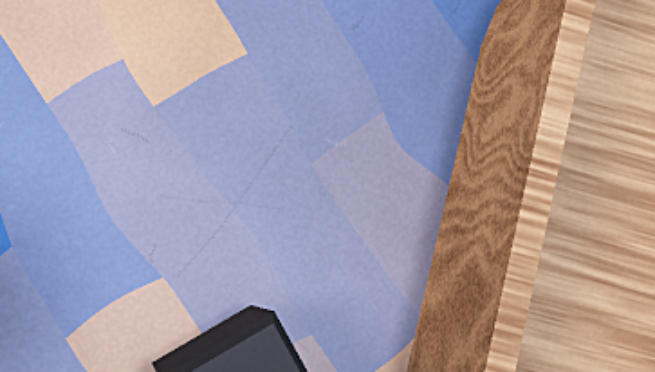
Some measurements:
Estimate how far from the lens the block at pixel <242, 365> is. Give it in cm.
13.1 cm
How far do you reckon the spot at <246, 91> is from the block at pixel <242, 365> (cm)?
5.0 cm
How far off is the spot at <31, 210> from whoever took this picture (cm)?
14.3 cm
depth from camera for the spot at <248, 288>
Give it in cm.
15.2 cm
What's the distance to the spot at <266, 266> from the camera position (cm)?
15.4 cm
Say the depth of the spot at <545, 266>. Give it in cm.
16.5 cm
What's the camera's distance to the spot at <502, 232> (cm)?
14.1 cm
